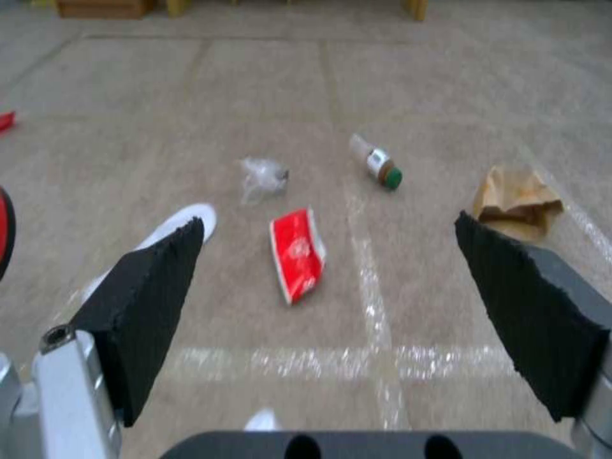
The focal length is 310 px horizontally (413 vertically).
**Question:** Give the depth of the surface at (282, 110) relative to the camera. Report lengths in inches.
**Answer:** 41.2 inches.

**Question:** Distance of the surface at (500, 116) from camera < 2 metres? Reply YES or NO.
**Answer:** YES

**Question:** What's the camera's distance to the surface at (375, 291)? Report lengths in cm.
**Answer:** The surface at (375, 291) sits about 60.0 centimetres away.

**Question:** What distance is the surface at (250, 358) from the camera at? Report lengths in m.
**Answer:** It's 0.512 metres away.

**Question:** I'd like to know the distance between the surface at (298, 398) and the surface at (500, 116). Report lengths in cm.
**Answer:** ~101.3 centimetres

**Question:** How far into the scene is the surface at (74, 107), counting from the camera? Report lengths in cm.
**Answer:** About 103.1 centimetres from the camera.

